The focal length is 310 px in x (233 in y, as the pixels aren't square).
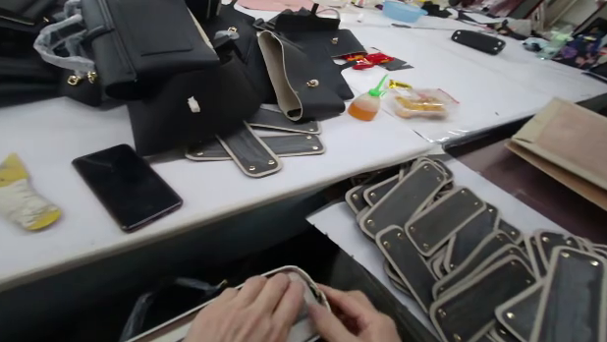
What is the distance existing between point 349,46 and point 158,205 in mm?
829

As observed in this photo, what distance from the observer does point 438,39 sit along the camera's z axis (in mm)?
1390

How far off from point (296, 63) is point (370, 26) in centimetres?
94.9

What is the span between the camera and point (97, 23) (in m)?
0.359

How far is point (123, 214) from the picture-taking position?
0.400 m

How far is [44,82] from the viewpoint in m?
0.466

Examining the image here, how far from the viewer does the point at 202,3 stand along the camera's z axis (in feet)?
1.676

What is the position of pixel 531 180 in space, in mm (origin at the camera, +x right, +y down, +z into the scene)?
(573, 23, 826)

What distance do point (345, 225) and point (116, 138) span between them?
417 mm

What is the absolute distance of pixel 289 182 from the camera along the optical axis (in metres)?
0.499

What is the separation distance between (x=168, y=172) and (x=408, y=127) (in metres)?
0.526

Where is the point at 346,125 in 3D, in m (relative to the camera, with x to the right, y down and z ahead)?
(0.093, -0.128, 0.646)

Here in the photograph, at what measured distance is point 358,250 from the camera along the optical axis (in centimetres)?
55.6

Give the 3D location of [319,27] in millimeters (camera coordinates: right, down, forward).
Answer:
(60, -628, 897)

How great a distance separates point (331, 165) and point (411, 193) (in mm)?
177

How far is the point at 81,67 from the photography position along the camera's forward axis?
0.362m

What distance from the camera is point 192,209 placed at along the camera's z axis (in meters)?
0.426

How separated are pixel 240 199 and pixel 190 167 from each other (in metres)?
0.100
